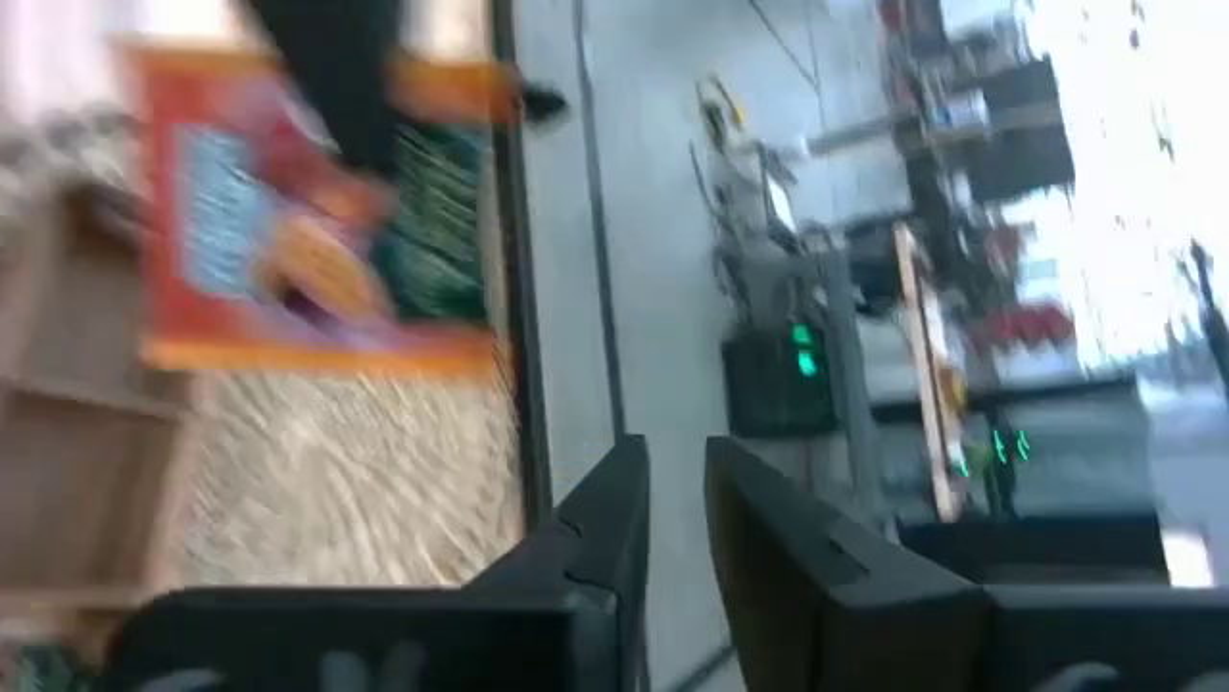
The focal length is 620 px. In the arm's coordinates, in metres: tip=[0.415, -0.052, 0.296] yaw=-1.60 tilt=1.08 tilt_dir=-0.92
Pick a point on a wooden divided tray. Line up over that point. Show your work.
Wooden divided tray: at (91, 410)
Going straight down, the gripper lands at: (88, 477)
Error right in the image ≈ -0.004 m
Error up in the image ≈ 0.029 m
Image right, in the arm's axes = (cos(yaw), sin(yaw)) = (cos(-1.60), sin(-1.60)) = (-0.029, -1.000)
Image up, in the arm's axes = (-sin(yaw), cos(yaw)) = (1.000, -0.029)
Move = error right × image right + error up × image up = -0.004 × (-0.029, -1.000) + 0.029 × (1.000, -0.029) = (0.029, 0.003) m
Goal = tip + move = (0.415, -0.052) + (0.029, 0.003) = (0.444, -0.049) m
Length of the move = √(0.029² + 0.003²) = 0.029 m
Lined up already (within 0.02 m)? 0.029 ≥ 0.02, so no
